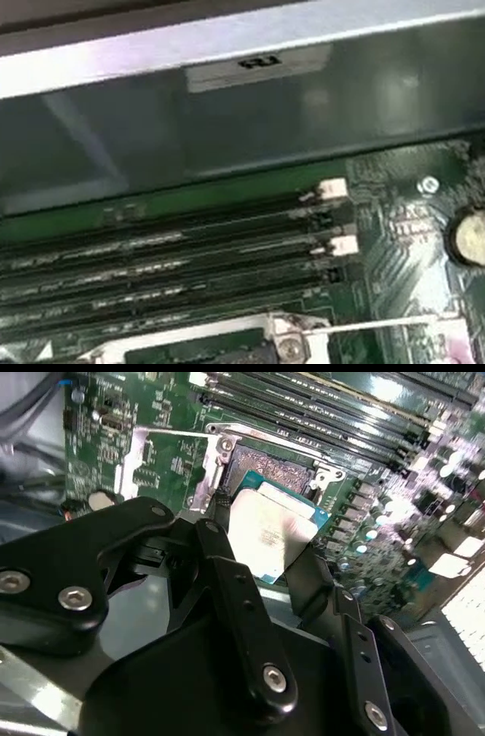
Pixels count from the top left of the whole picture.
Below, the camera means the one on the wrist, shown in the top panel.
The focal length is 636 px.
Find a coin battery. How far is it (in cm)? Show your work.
Location: (476, 237)
Edge pixels: (476, 208), (476, 267)
Span in the image = 267 - 208 = 59 px
True span ≈ 2.2 cm
Depth = focal length * true span / span in the image = 636 * 2.2 / 59 = 23.7 cm
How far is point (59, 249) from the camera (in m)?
0.240
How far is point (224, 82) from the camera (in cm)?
14.0
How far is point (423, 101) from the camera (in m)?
0.189
